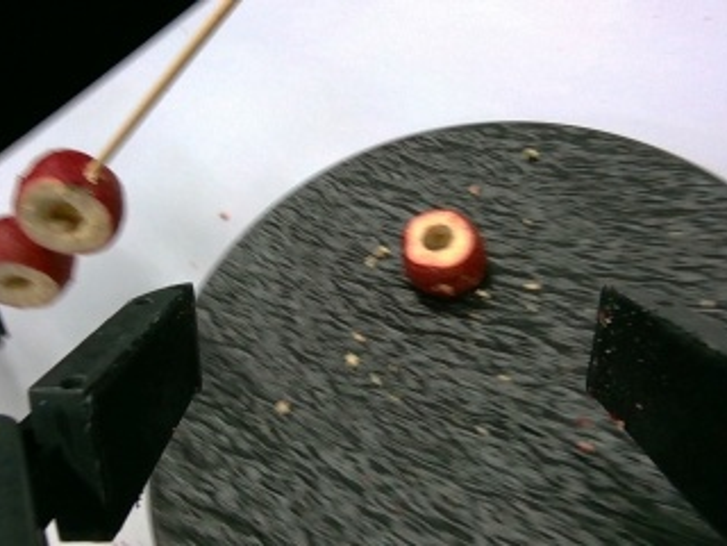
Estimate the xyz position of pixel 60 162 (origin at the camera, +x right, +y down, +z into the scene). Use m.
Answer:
(-0.086, -0.031, 0.136)

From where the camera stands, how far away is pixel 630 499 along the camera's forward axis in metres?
0.127

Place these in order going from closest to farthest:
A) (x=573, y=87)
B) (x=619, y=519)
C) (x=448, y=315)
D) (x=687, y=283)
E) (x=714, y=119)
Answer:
1. (x=619, y=519)
2. (x=687, y=283)
3. (x=448, y=315)
4. (x=714, y=119)
5. (x=573, y=87)

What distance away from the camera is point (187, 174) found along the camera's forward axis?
0.296 m

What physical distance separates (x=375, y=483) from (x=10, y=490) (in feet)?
0.380

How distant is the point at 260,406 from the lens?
175 millimetres

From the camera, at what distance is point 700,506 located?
7.3 cm

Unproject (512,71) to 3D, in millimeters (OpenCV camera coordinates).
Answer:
(76, -103, 253)

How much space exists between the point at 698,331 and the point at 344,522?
0.366 feet

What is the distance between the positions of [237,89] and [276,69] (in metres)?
0.030

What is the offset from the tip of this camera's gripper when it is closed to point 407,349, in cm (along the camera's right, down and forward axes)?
(1.0, 1.8, 6.1)

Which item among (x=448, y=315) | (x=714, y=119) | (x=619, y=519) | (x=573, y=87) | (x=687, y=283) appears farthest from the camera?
(x=573, y=87)

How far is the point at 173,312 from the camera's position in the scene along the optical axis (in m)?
0.087

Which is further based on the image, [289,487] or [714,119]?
[714,119]

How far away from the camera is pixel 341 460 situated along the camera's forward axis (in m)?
0.158

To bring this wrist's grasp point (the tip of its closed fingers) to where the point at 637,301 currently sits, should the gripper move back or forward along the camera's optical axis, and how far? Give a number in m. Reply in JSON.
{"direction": "back", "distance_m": 0.027}

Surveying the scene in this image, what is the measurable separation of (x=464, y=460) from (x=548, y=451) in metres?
0.024

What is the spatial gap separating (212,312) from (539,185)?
136mm

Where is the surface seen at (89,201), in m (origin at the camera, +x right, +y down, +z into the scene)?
(-0.078, -0.020, 0.138)

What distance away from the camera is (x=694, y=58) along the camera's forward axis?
21.9cm

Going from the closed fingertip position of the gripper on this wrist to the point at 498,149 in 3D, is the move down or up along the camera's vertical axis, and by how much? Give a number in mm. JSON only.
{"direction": "up", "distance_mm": 58}

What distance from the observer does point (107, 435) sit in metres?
0.065

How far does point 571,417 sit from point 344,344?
0.258 feet

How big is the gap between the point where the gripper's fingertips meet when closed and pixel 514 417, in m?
0.065

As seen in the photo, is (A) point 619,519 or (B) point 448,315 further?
(B) point 448,315

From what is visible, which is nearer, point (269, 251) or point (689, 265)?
point (689, 265)

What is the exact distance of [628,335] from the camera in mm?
88
